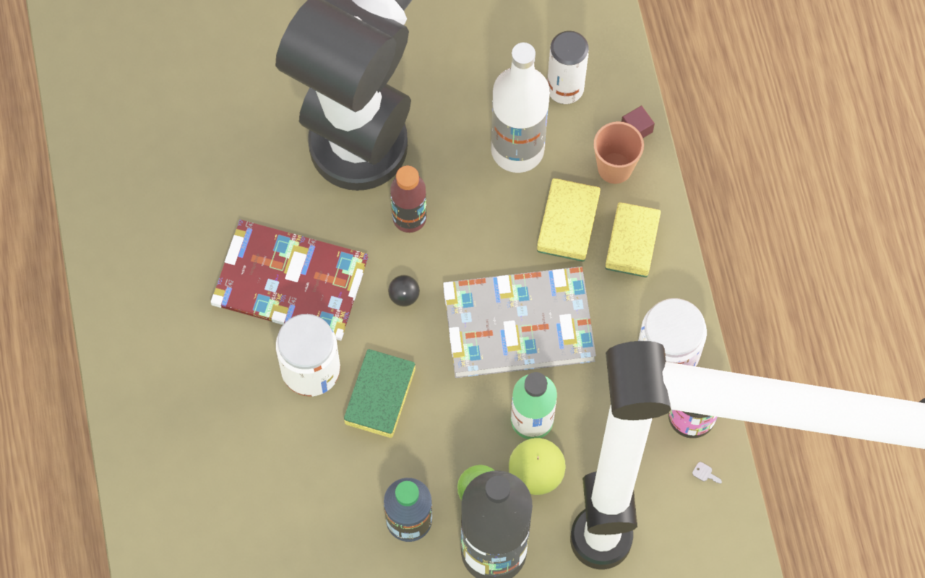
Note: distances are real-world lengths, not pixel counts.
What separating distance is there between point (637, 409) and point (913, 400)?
67.92 inches

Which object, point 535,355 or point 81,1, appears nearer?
point 535,355

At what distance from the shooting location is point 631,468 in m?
2.64

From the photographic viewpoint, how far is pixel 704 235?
4.11 m

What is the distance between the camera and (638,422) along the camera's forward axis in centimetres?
246.2

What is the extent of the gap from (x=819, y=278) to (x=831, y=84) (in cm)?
38.6

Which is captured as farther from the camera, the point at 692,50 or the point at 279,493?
the point at 692,50

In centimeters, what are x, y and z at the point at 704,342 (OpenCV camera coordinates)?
(33.4, 7.3, 313.6)

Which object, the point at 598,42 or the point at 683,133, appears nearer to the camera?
the point at 598,42

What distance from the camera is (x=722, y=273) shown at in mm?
4079

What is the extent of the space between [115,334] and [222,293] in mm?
158

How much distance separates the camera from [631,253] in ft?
10.34

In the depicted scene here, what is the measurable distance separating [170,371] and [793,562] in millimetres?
1289

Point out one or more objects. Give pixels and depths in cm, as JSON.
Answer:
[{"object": "cup", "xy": [617, 151], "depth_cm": 322.6}, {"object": "book", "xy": [288, 277], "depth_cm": 315.4}]

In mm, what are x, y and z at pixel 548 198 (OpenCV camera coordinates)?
(121, -127, 3183)

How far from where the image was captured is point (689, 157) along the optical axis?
4.16 m

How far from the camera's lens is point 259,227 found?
3180mm

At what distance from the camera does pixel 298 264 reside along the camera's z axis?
124.45 inches
